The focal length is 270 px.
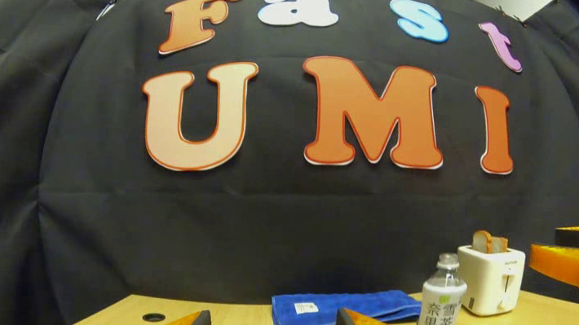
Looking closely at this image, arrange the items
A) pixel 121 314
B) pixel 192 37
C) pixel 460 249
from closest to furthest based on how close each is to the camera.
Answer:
pixel 121 314
pixel 460 249
pixel 192 37

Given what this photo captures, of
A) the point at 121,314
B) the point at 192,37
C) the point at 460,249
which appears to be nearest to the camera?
the point at 121,314

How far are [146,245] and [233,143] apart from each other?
0.357 metres

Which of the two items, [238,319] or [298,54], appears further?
[298,54]

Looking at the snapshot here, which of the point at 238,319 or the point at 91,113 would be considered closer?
the point at 238,319

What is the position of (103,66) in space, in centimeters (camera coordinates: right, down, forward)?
(-52.8, -35.5, 57.7)

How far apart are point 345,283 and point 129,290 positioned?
57.9 centimetres

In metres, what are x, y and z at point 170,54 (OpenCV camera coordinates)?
(-0.312, -0.350, 0.607)

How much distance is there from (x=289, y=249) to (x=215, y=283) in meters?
0.207

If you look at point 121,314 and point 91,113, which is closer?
point 121,314

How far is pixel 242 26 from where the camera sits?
634 millimetres

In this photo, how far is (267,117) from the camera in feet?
1.968

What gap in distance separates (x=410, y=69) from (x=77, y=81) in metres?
0.932

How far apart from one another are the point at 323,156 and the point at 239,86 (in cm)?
27.7

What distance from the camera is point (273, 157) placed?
1.935 feet

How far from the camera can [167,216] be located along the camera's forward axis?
1.823ft

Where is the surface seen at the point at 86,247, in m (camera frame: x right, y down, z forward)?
(-0.537, 0.230, 0.501)

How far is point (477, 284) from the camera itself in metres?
0.400

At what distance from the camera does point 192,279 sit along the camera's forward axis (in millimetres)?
545

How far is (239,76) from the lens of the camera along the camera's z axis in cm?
60.9

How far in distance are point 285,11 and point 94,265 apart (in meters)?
0.964

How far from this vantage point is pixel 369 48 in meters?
0.625

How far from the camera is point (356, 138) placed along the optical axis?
58.8cm
